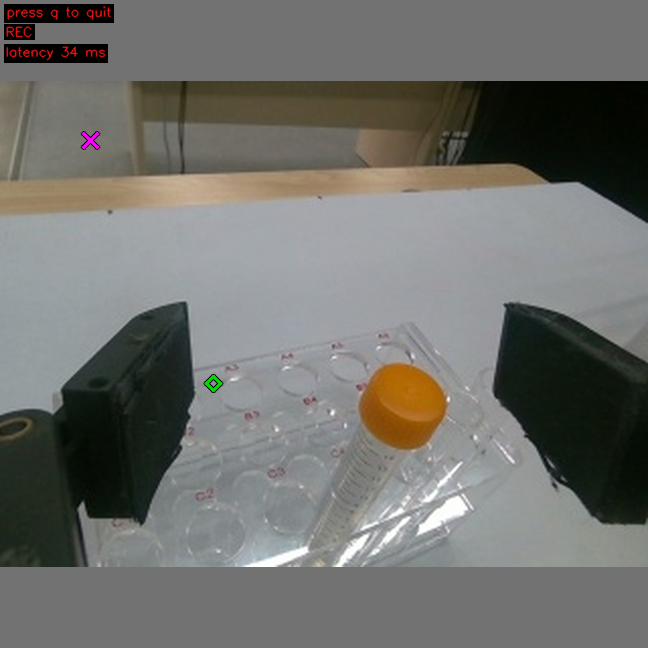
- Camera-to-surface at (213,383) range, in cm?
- Around 16.8 centimeters.
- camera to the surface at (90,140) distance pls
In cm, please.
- Around 194.0 centimeters.
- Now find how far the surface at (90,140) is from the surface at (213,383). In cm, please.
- Around 222.1 centimeters.
